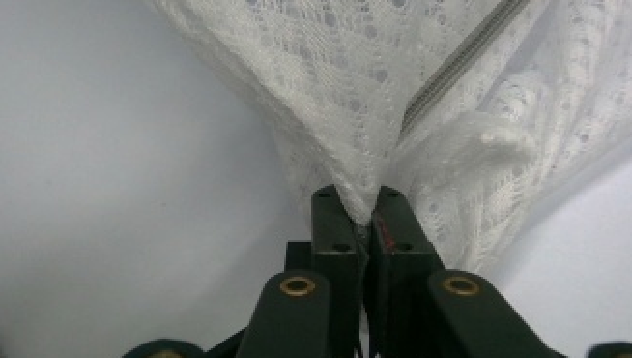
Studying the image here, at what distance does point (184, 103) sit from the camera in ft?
0.42

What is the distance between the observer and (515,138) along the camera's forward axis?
0.10 m

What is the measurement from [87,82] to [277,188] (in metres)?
0.07

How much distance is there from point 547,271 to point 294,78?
8.6 centimetres

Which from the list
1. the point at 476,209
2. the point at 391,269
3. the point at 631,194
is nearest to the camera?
the point at 391,269

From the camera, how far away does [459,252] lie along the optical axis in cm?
9.6

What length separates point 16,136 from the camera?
123mm

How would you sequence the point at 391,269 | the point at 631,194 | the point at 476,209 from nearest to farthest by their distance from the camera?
the point at 391,269
the point at 476,209
the point at 631,194

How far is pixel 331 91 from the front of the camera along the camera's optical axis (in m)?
0.09

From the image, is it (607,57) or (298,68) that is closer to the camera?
(298,68)

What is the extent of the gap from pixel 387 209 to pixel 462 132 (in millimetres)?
29

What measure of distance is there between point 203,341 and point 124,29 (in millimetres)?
99

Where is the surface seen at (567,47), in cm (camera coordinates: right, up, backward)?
(6.4, 3.3, -10.8)

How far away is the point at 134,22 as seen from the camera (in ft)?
0.44

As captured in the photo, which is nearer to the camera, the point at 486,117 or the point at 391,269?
the point at 391,269

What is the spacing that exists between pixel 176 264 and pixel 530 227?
99 mm

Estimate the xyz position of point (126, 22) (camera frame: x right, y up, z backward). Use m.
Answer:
(-0.060, 0.050, -0.135)

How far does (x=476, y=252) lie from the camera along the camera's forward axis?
0.318 feet

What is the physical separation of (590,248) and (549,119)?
4.1 centimetres

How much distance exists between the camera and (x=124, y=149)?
122mm

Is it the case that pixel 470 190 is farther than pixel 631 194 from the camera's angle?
No

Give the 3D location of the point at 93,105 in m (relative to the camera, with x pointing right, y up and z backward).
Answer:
(-0.067, 0.022, -0.126)

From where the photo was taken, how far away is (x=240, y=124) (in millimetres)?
125
